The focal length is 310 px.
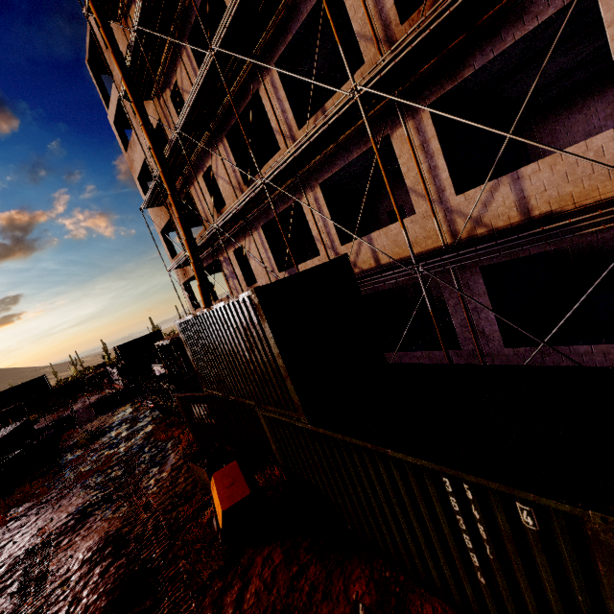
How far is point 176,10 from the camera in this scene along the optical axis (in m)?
11.9

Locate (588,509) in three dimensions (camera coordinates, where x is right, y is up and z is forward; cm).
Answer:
(222, -160, 242)

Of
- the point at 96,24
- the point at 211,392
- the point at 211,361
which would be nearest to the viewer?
the point at 211,361

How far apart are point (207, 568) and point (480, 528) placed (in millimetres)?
6128

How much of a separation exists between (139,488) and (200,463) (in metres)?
3.64

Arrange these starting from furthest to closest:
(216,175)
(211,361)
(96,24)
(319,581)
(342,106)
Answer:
1. (96,24)
2. (216,175)
3. (211,361)
4. (342,106)
5. (319,581)

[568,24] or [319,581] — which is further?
[568,24]

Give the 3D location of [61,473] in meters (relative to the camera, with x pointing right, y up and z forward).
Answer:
(-13.07, -8.88, 16.38)

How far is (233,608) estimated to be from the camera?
5.63m

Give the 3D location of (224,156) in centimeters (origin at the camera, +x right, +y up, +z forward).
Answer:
(-361, 661, 1352)

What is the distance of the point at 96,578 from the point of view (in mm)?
7355

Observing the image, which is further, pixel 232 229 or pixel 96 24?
pixel 96 24

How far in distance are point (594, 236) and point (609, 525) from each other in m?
5.68

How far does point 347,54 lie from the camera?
11602 millimetres

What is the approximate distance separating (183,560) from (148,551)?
133 cm

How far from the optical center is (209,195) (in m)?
15.6

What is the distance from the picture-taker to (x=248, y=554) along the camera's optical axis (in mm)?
6539

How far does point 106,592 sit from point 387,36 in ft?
46.5

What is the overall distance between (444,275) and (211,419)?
894 centimetres

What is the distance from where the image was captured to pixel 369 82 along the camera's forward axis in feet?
20.9

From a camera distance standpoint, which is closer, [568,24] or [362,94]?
[362,94]

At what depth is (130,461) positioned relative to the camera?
14383 millimetres

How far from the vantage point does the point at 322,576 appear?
5512 mm
